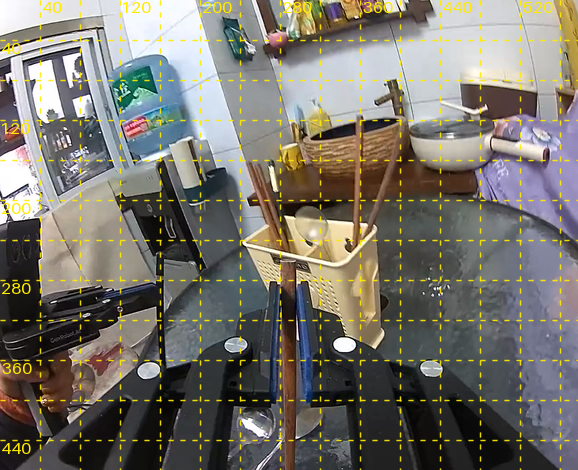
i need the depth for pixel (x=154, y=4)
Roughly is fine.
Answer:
83 centimetres.
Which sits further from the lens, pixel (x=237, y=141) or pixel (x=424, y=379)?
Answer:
Pixel (x=237, y=141).
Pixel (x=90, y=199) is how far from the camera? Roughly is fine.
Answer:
97 centimetres.
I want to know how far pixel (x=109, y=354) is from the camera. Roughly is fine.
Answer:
57 centimetres.
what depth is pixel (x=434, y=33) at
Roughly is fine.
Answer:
81 centimetres.
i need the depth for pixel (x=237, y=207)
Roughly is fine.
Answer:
120 centimetres.
